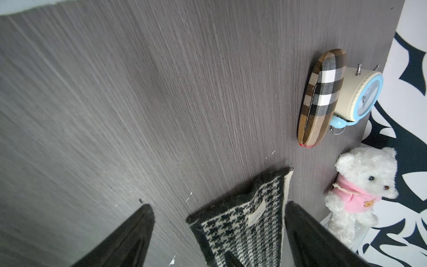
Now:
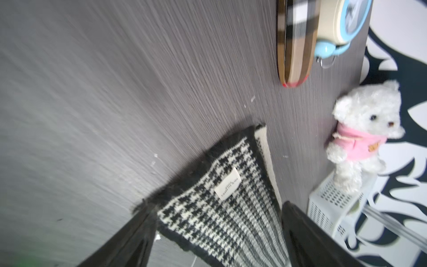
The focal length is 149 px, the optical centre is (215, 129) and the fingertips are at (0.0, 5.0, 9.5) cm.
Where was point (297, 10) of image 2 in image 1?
[322, 97]
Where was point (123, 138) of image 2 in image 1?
[173, 178]
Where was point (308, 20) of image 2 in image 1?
[329, 105]
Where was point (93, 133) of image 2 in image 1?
[155, 174]
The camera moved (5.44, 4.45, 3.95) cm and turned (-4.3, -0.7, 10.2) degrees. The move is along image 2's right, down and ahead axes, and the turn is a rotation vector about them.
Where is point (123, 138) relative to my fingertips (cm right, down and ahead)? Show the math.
Same point in image 1: (173, 178)
Lens distortion: small
With the camera's turn undone = (173, 178) rotated by (4.3, 0.7, -10.2) degrees = (184, 172)
Disparity in x = 184 - 123 = 61 px
Pixels from centre = 184 - 215 = -31 px
Depth = (focal length * move right - pixels from centre * move ahead) / disparity = (149 * 5.44 - (-31) * 3.95) / 61 = (810.56 - (-122.45)) / 61 = 933.01 / 61 = 15.3 cm
Right of the camera = (x - centre x) * depth / focal length = (123 - 215) * 15.3 / 149 = -9.4 cm
Down from the camera = (y - centre y) * depth / focal length = (138 - 129) * 15.3 / 149 = 0.9 cm
Offset = (right, down, depth) - fingertips = (-9.4, 0.9, 15.3) - (0.0, 5.0, 9.5) = (-9.4, -4.1, 5.8) cm
Would closing now pinch that exact spot? no
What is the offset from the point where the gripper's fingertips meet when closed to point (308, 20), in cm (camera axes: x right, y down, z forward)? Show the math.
Same point in image 1: (329, 105)
Lens distortion: small, but non-square pixels can throw off triangulation
Estimated depth: about 19.0 cm
Right of the camera: about 11.8 cm
Down from the camera: about -13.0 cm
Offset = (right, down, depth) - fingertips = (11.8, -13.0, 19.0) - (0.0, 5.0, 9.5) = (11.8, -18.0, 9.5) cm
Would closing now pinch that exact spot? no
